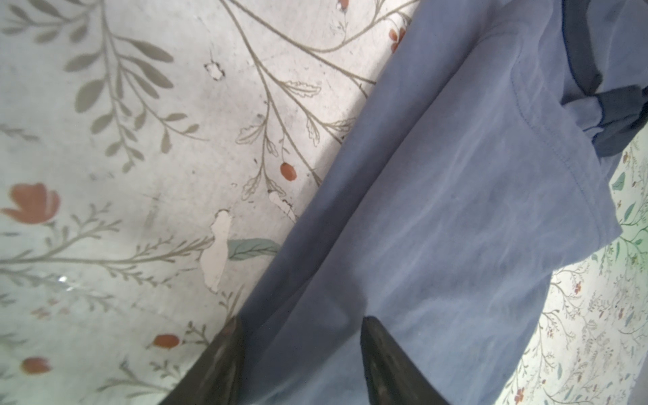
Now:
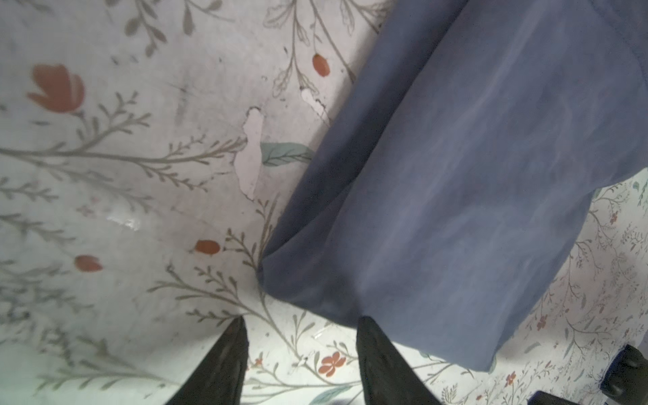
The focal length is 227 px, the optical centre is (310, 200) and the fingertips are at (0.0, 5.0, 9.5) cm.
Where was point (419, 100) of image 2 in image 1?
[374, 204]
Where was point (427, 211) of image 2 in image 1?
[389, 302]
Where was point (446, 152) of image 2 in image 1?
[403, 249]
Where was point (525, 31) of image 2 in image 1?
[469, 148]
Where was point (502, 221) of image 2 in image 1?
[459, 311]
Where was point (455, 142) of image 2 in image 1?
[412, 240]
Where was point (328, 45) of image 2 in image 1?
[295, 155]
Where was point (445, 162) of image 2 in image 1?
[403, 257]
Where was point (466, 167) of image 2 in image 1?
[425, 259]
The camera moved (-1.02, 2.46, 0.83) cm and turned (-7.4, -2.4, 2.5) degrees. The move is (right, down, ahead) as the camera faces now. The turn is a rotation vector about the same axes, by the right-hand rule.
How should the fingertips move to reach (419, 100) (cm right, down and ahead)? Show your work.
Same point in image 1: (374, 204)
Lens distortion: small, but non-square pixels can throw off triangulation
Depth ≈ 9.1 cm
Right of the camera ≈ 4.4 cm
Down from the camera ≈ -3.8 cm
From the fingertips = (right, down, depth) − fingertips = (4.4, -3.8, 9.1) − (0.0, 5.0, 9.5) = (4.4, -8.8, -0.4) cm
Between the fingers? no
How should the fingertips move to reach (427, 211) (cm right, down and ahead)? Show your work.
Same point in image 1: (389, 302)
Lens distortion: small, but non-square pixels can throw off triangulation
Depth ≈ 10.5 cm
Right of the camera = (x − centre x) × depth ÷ focal length = (427 − 310) × 10.5 ÷ 227 = 5.4 cm
Down from the camera = (y − centre y) × depth ÷ focal length = (211 − 200) × 10.5 ÷ 227 = 0.5 cm
From the fingertips = (right, down, depth) − fingertips = (5.4, 0.5, 10.5) − (0.0, 5.0, 9.5) = (5.4, -4.5, 1.0) cm
Between the fingers? no
